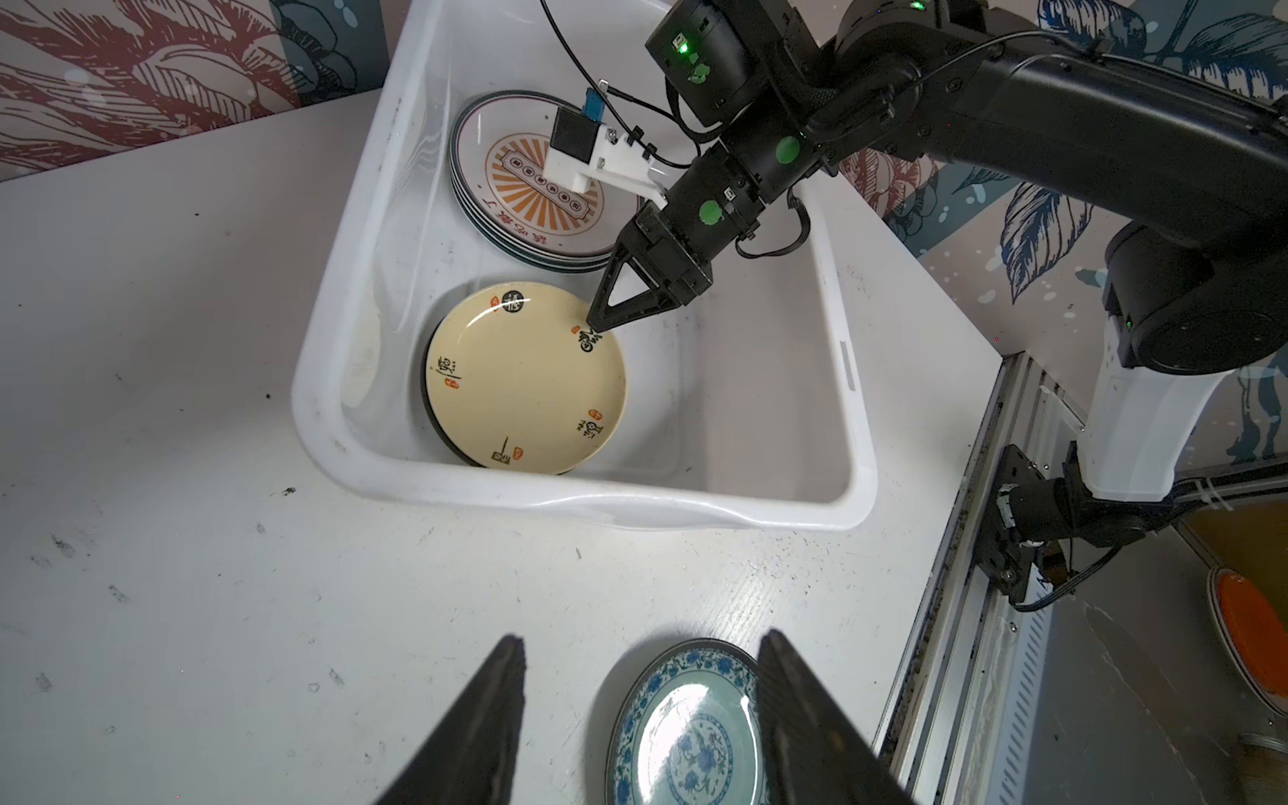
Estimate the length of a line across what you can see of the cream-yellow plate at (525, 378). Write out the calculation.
Real span ≈ 15.4 cm
Edge pixels: (425, 366), (625, 387)
Apparent span = √((625 − 425)² + (387 − 366)²) = 201 px
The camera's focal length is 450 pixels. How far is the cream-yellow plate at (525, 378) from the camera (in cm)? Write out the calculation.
Distance = focal length × real span ÷ apparent span = 450 × 15.4 ÷ 201 = 34.5 cm
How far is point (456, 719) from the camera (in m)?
0.07
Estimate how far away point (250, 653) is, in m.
0.25
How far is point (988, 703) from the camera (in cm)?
44.4
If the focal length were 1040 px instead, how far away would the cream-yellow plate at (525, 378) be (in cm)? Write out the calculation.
Distance = focal length × real span ÷ apparent span = 1040 × 15.4 ÷ 201 = 79.7 cm
